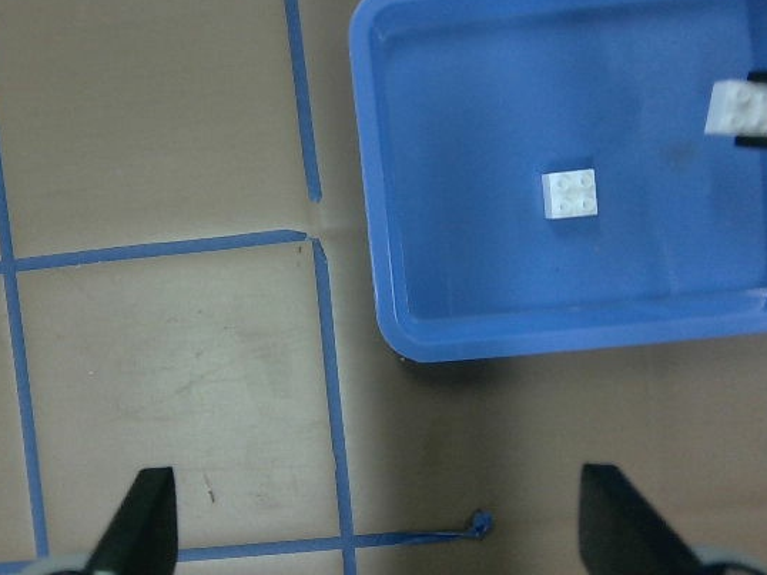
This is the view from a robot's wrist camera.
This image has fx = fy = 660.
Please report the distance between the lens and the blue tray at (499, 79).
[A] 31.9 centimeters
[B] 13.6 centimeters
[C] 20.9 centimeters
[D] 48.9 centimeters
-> D
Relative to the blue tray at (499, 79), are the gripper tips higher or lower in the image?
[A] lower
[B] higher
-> A
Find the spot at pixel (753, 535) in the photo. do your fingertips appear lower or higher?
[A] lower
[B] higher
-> B
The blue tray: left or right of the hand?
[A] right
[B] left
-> A
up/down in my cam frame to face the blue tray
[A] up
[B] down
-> A
